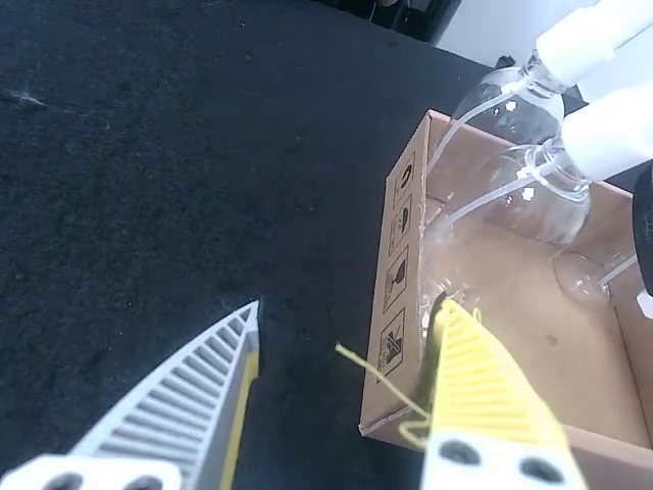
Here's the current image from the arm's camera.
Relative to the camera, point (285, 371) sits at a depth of 0.193 m.
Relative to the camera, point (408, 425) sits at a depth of 0.148 m.
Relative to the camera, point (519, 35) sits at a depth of 1.674 m.
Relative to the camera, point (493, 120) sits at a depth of 0.187 m.
